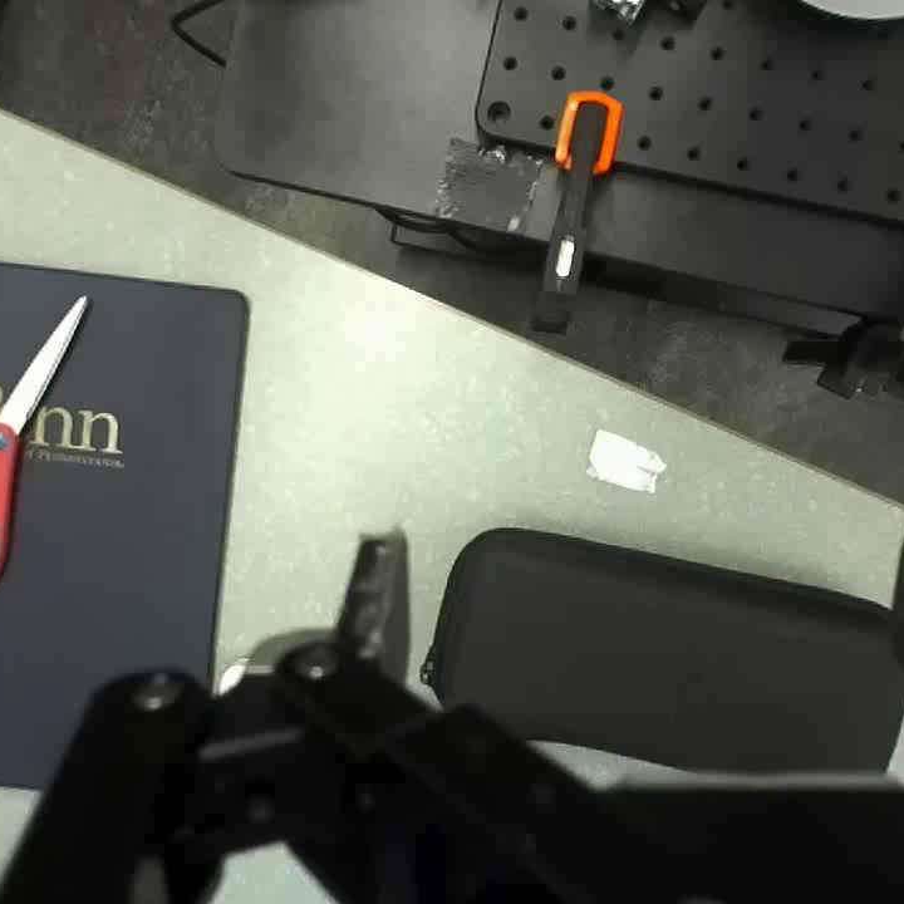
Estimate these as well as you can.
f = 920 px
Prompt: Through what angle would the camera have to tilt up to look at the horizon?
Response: 84 degrees

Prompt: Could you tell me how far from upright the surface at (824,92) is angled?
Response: 87 degrees

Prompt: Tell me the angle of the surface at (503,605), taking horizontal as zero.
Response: 2 degrees

